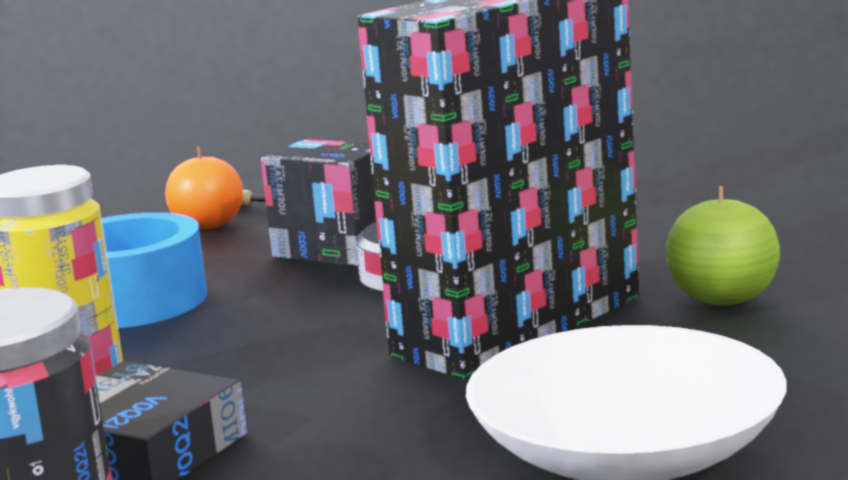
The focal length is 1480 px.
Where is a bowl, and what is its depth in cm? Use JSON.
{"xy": [626, 401], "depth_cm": 77.6}
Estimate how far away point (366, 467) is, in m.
0.739
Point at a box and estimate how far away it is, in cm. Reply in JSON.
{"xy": [166, 419], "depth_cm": 73.7}
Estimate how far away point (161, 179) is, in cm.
132.9
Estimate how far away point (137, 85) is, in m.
1.773
